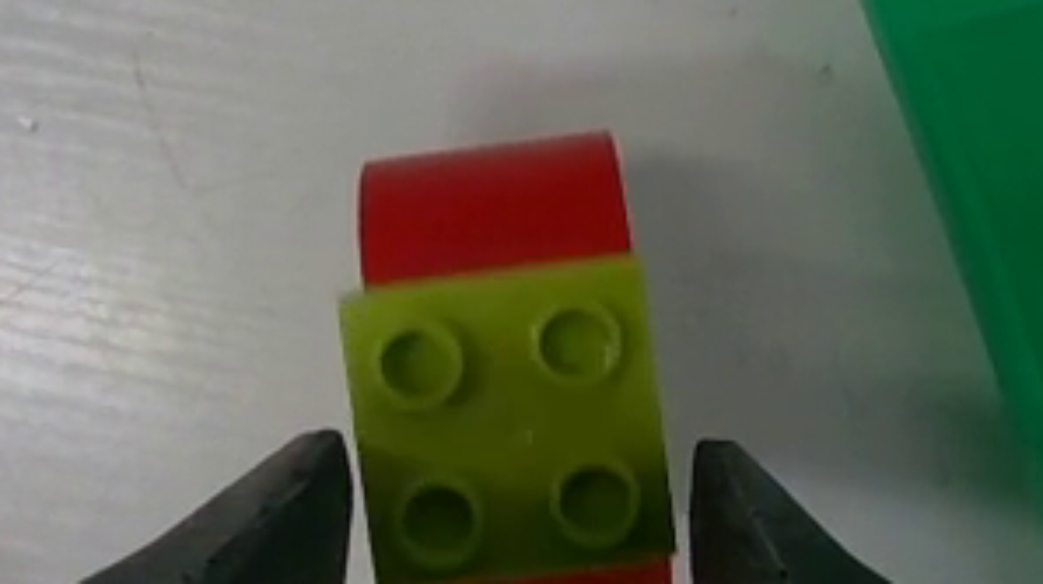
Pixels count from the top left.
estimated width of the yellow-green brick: 1.2 inches
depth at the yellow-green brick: 5.6 inches
